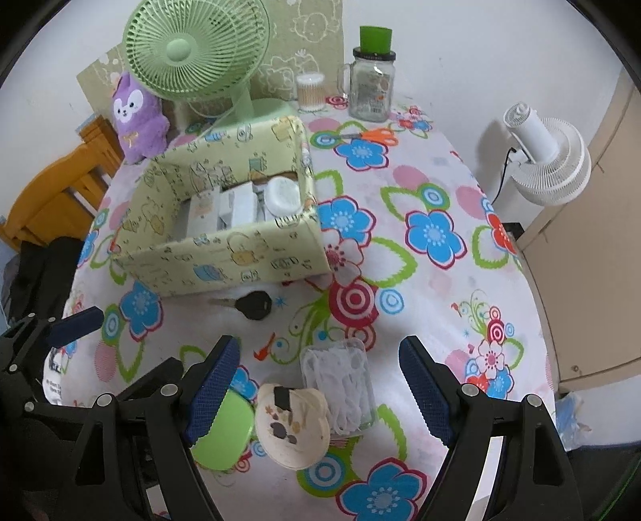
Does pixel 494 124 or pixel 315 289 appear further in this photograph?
pixel 494 124

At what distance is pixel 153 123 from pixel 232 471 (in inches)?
22.52

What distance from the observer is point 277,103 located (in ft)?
1.298

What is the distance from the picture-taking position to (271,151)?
26.2 cm

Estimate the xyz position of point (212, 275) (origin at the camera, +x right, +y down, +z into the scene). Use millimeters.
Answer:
(-98, 1, 213)

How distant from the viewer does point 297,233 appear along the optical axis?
17.6cm

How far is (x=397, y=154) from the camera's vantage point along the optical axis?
338mm

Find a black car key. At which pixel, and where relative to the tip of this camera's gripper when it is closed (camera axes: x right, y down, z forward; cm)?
[252, 305], offset (-6.8, -0.5, 11.2)

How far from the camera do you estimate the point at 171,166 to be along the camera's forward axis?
247 mm

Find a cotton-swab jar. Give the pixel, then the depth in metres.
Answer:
(309, 92), 0.371 metres

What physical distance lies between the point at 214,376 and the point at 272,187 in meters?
0.222

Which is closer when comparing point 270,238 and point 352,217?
point 270,238

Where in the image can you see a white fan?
(549, 160)

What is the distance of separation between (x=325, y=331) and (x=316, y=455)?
0.116m

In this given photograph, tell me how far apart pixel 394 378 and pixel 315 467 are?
4.43 inches

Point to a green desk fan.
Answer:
[196,48]

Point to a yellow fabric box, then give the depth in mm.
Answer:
(224, 256), 187 mm

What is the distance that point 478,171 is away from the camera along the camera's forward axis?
2.226ft

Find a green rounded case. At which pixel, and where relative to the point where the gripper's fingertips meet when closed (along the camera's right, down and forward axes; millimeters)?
(222, 432), offset (-90, 111, 54)

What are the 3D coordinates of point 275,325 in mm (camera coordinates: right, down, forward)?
(-43, 50, 236)

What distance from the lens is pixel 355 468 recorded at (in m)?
0.171

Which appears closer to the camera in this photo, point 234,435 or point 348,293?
point 234,435

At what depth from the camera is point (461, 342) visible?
21.4 centimetres
